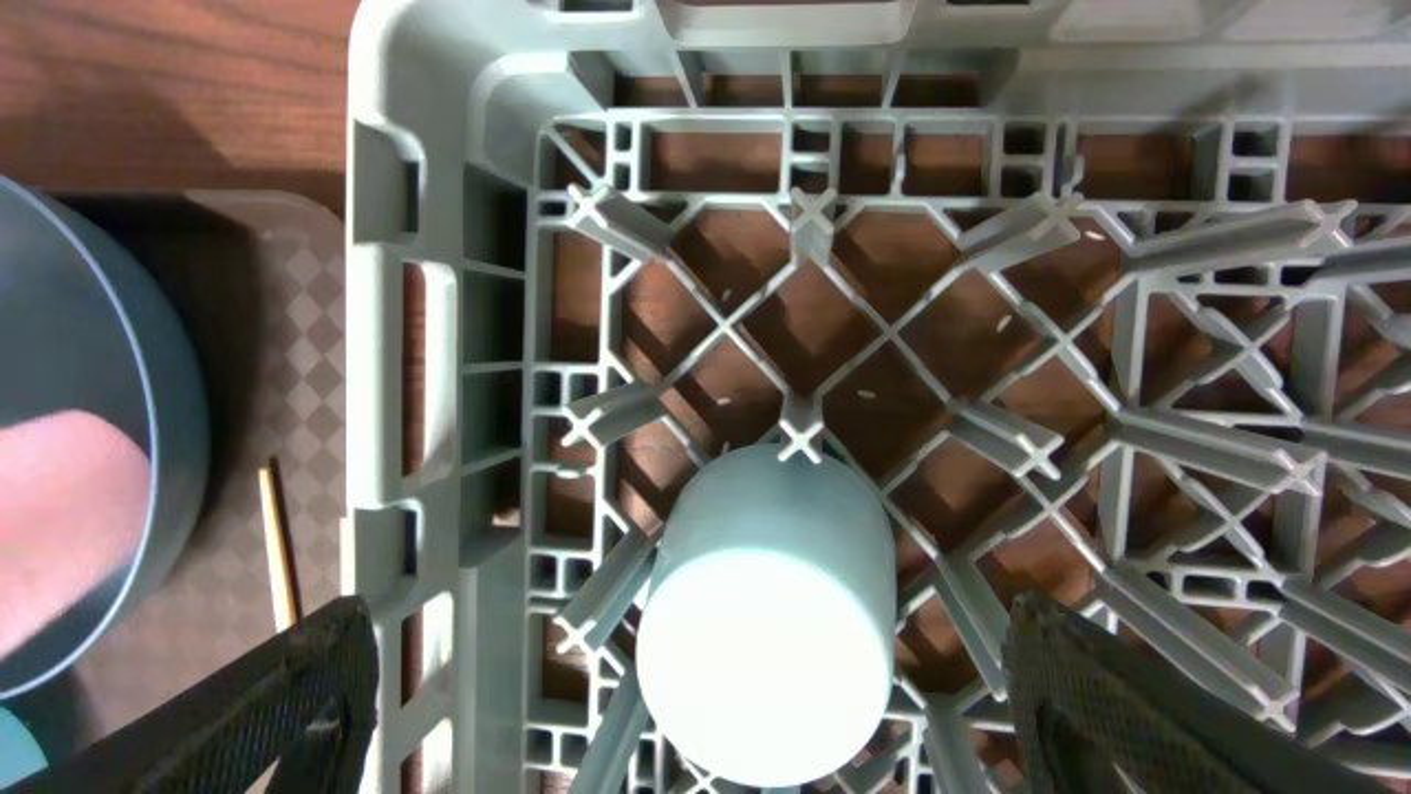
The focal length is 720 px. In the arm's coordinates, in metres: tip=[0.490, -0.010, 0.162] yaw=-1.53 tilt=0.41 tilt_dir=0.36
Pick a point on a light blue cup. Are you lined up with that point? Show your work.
Light blue cup: at (95, 345)
Spot straight below the gripper: (737, 542)
Error right in the image ~ -0.276 m
Error up in the image ~ 0.045 m
Image right, in the arm's axes = (cos(yaw), sin(yaw)) = (cos(-1.53), sin(-1.53)) = (0.041, -0.999)
Image up, in the arm's axes = (-sin(yaw), cos(yaw)) = (0.999, 0.041)
Move = error right * image right + error up * image up = -0.276 * (0.041, -0.999) + 0.045 * (0.999, 0.041) = (0.034, 0.278) m
New position = tip + move = (0.490, -0.010) + (0.034, 0.278) = (0.524, 0.268) m
Distance to move = sqrt(0.034**2 + 0.278**2) = 0.280 m
Lined up (within 0.02 m)? 0.280 >= 0.02, so no
